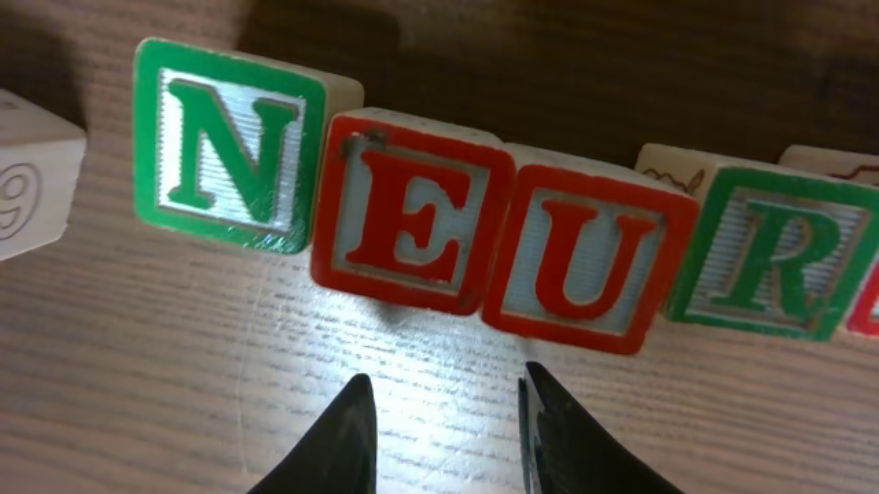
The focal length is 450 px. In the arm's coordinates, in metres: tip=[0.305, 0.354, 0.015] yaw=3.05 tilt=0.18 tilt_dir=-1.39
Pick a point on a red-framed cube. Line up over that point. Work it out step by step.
Red-framed cube: at (419, 172)
Spot straight below the gripper: (438, 357)
Gap right in the picture ≈ -0.003 m
Gap up in the picture ≈ 0.051 m
Picture right, in the arm's axes = (cos(yaw), sin(yaw)) = (cos(3.05), sin(3.05)) = (-0.996, 0.091)
Picture up, in the arm's axes = (-sin(yaw), cos(yaw)) = (-0.091, -0.996)
Move = gap right * picture right + gap up * picture up = -0.003 * (-0.996, 0.091) + 0.051 * (-0.091, -0.996) = (-0.002, -0.051) m
Target = tip + move = (0.305, 0.354) + (-0.002, -0.051) = (0.303, 0.303) m
Length of the move = sqrt((-0.002)^2 + (-0.051)^2) = 0.051 m
Lined up already (within 0.02 m)? 0.051 >= 0.02, so no
